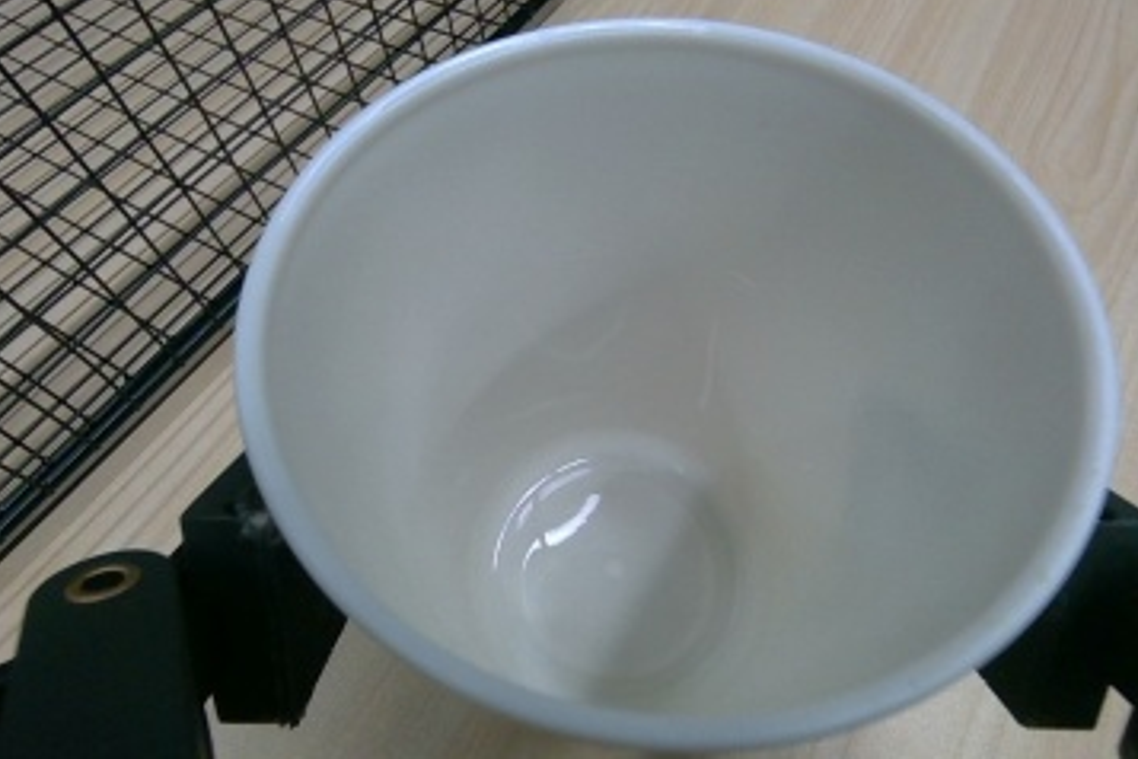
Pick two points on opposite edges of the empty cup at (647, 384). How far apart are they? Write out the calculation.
True span ≈ 6.3 cm
Endpoints: (240, 384), (1117, 384)
Span in pixels = 1117 − 240 = 877 px
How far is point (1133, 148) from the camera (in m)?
0.21
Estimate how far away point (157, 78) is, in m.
0.23
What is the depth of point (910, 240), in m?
0.06
